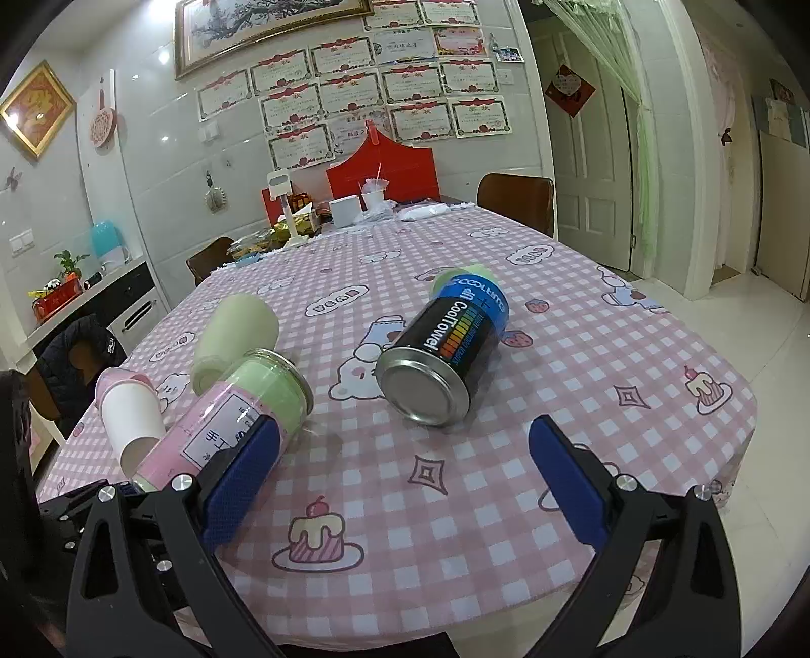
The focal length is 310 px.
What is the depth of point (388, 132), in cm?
115.7
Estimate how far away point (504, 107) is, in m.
1.13
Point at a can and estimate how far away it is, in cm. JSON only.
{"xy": [431, 371], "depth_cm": 17.4}
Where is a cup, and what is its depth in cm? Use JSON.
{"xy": [243, 323], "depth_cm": 26.5}
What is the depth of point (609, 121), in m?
1.38
